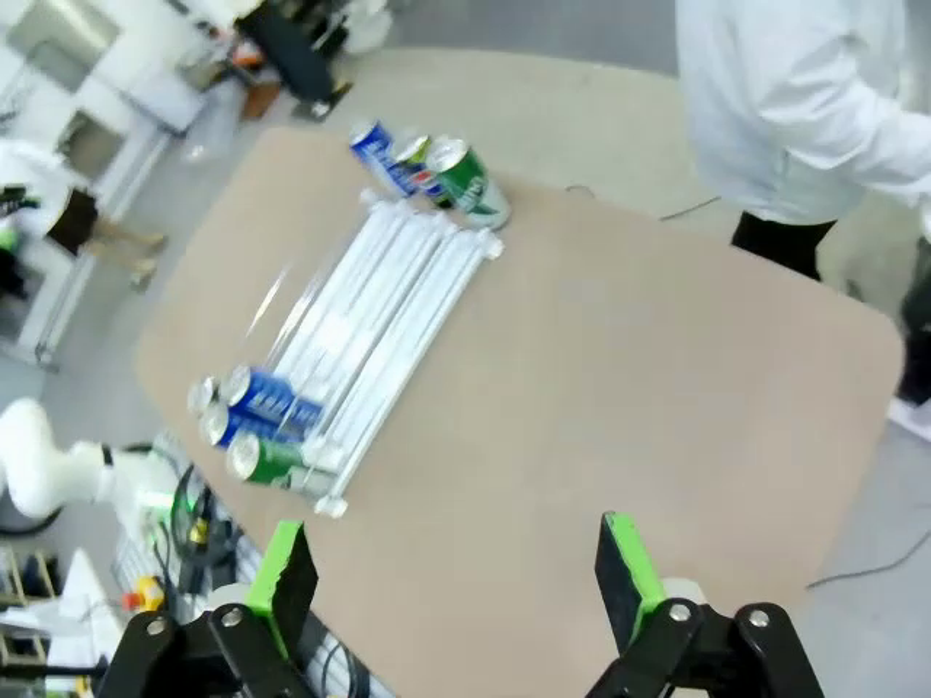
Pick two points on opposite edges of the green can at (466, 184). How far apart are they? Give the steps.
Actual size ≈ 4.8 cm
Edges: (452, 195), (486, 170)
Size in pixels = √((486 − 452)² + (195 − 170)²) = 42 px
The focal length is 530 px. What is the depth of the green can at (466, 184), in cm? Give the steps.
Distance from the camera = focal length × actual size / size in pixels = 530 × 4.8 / 42 = 60.6 cm
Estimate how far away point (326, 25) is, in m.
2.67
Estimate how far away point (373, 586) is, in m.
0.57
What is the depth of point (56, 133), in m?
2.83
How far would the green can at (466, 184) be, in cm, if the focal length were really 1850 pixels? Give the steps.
Distance from the camera = focal length × actual size / size in pixels = 1850 × 4.8 / 42 = 211.4 cm
